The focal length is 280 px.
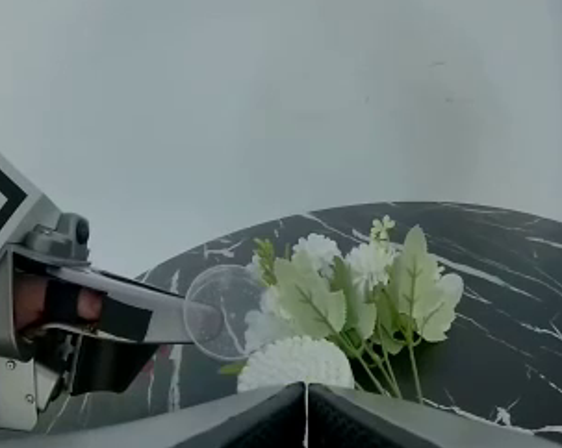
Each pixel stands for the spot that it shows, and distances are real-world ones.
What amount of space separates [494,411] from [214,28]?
0.783 meters

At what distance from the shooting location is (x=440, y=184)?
0.548m

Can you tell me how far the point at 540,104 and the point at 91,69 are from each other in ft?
3.657

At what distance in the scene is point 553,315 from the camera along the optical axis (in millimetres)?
172

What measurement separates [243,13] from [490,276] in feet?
2.237

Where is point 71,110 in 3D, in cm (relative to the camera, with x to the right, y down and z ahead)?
(-64.8, -36.1, 75.1)

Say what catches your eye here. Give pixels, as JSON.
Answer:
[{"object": "clear lid", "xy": [212, 310]}]

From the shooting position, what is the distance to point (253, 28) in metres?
0.562

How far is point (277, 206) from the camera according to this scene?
0.681 meters

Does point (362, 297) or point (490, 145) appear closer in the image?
point (362, 297)

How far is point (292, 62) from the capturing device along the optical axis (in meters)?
0.567

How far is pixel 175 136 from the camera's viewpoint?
2.276 ft

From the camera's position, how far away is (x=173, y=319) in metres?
0.162

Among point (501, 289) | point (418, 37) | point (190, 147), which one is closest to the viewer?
point (501, 289)

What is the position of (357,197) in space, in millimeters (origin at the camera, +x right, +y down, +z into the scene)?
(171, -63, 619)

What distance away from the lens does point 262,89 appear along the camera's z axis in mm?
602

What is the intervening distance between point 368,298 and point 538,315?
165 millimetres

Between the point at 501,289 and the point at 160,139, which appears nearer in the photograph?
the point at 501,289
